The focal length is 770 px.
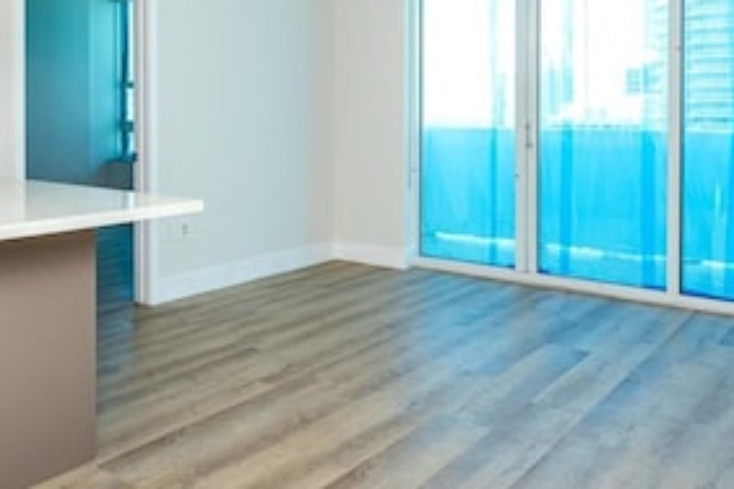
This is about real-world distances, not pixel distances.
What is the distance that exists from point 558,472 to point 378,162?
3.60m

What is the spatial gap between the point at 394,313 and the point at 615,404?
1.56 m

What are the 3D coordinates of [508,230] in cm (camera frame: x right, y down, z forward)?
(99, -14, 587)

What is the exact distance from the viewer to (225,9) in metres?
5.14

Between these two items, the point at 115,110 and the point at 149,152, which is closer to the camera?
the point at 149,152

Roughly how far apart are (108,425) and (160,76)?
7.92 feet

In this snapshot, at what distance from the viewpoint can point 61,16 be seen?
7.42m

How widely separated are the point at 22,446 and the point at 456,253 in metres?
4.06

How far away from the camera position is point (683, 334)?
186 inches

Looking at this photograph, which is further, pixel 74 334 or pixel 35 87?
pixel 35 87

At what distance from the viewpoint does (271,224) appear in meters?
5.81

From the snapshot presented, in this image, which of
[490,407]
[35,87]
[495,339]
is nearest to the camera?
[490,407]

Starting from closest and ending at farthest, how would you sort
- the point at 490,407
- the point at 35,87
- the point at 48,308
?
the point at 48,308, the point at 490,407, the point at 35,87

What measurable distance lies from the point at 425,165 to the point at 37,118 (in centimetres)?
403

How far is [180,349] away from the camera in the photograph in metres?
4.02

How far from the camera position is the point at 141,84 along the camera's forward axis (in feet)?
15.2

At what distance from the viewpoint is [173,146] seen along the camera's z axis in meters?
4.85

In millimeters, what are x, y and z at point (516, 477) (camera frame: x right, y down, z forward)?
(485, 776, 2914)

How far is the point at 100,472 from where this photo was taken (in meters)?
2.71

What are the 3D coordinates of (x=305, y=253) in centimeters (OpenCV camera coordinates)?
(-51, 5, 620)

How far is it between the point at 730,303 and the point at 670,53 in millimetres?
1565

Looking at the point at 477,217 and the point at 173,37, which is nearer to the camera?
the point at 173,37

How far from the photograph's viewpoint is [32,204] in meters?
2.43
